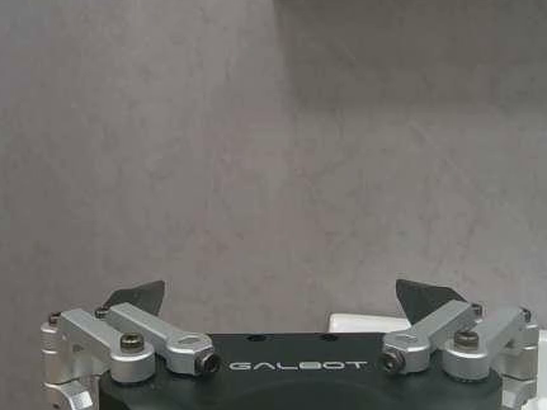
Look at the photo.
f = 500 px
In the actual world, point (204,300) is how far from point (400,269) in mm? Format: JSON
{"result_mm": 240}

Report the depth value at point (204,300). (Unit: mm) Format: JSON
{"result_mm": 629}

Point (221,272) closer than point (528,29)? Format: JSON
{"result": false}

